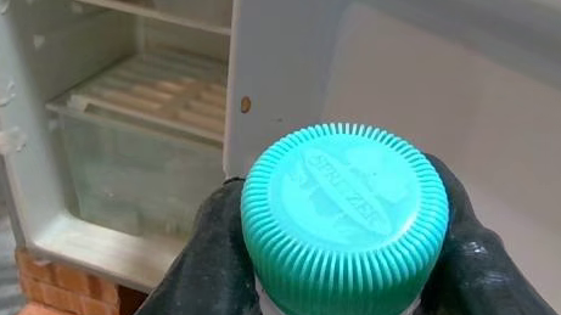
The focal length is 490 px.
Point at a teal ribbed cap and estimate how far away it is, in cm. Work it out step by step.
Location: (346, 203)
Opposite edges: (243, 228), (446, 228)
Size in the image = 446 − 243 = 203 px
Real size ≈ 2.9 cm
Distance from the camera = focal length × real size ÷ size in the image = 490 × 2.9 ÷ 203 = 7.0 cm
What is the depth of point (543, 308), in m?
0.06
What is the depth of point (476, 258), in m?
0.07
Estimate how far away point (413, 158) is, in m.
0.08
